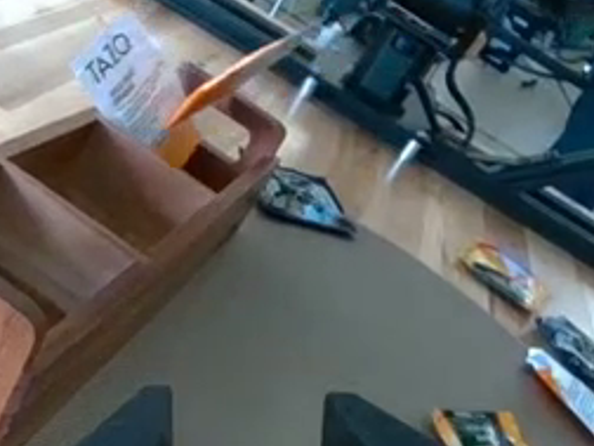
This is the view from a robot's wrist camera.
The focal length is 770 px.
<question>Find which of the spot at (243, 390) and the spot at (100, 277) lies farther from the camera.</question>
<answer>The spot at (243, 390)</answer>
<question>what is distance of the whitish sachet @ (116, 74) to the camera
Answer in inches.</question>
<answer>13.8 inches</answer>
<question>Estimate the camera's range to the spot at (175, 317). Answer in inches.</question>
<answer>13.3 inches</answer>
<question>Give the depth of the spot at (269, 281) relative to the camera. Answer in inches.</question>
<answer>16.0 inches</answer>
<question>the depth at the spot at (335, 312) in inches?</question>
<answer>16.5 inches</answer>
